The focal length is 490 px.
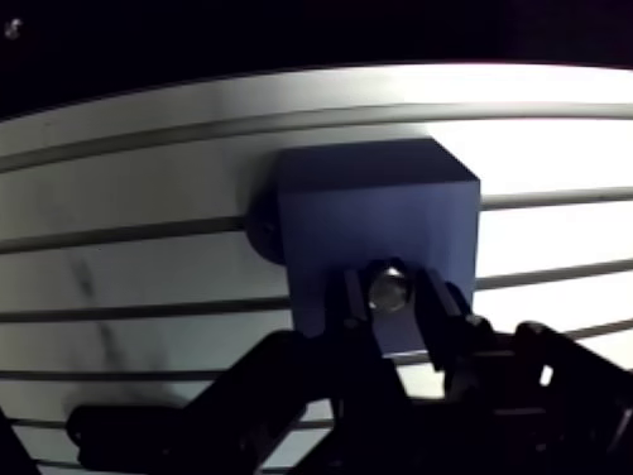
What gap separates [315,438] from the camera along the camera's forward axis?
0.317 metres

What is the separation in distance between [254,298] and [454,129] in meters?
0.143

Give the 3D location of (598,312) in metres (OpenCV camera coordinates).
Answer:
(0.189, 0.050, 0.283)

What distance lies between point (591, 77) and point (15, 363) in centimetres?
40.4

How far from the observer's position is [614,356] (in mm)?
300

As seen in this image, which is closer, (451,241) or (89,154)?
(451,241)

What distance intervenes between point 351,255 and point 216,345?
13.7 cm

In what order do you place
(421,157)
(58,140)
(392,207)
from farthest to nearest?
(58,140), (421,157), (392,207)

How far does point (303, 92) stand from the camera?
0.222 meters

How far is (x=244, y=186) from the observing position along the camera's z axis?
0.240 meters

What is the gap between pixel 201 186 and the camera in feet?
0.786

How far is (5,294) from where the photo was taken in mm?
262

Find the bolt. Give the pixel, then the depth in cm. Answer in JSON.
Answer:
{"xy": [388, 284], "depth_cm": 17.6}

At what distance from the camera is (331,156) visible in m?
0.217

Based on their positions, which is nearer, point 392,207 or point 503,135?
point 392,207

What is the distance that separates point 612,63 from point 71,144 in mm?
296

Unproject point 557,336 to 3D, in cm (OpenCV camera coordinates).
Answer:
(7.0, 2.9, 12.7)

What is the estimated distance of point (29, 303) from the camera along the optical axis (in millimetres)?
265
